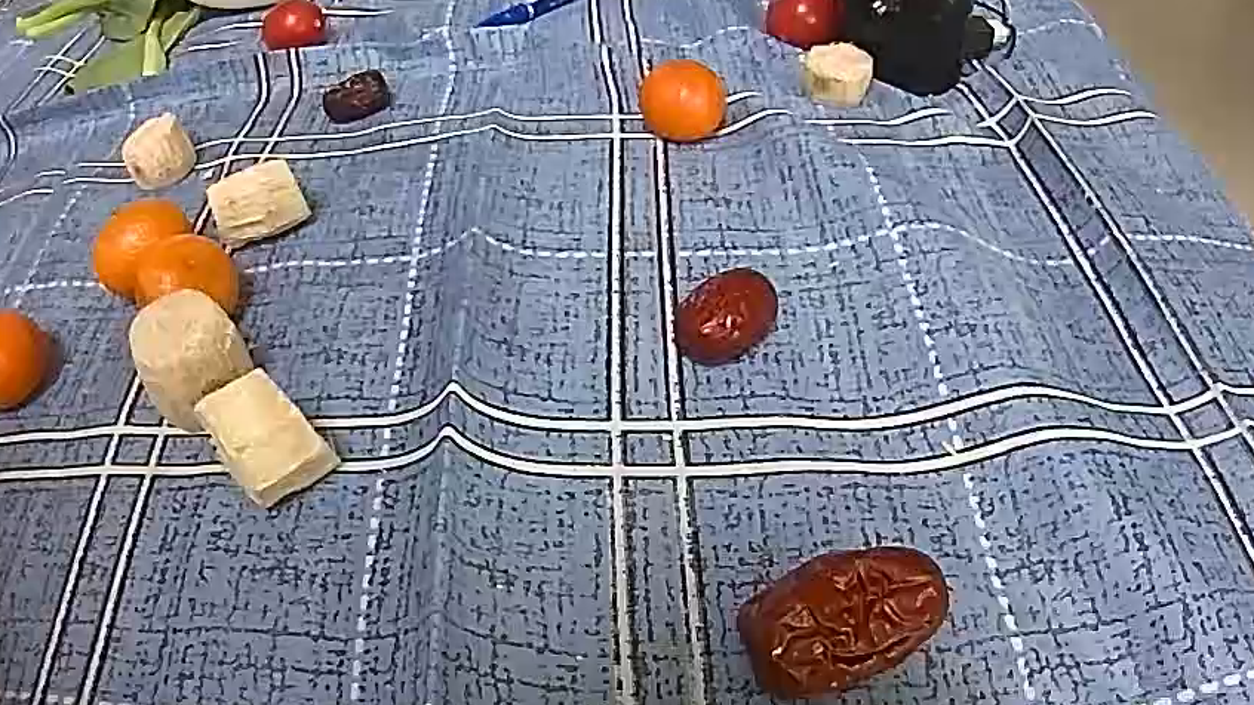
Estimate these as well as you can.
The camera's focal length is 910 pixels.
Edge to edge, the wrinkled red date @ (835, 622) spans 26 millimeters.
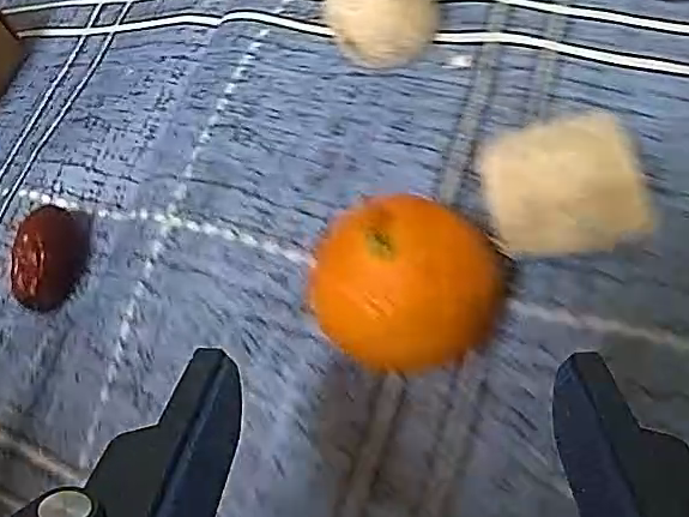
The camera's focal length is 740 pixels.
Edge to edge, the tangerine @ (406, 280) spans 37 millimeters.
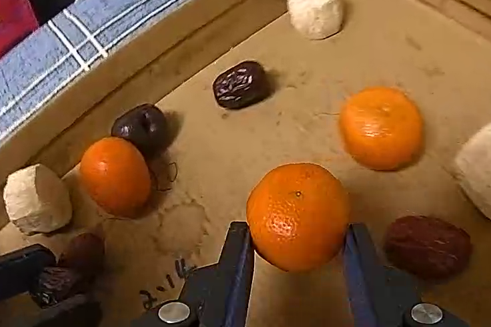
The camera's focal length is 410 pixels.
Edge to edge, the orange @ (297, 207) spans 29 millimeters.
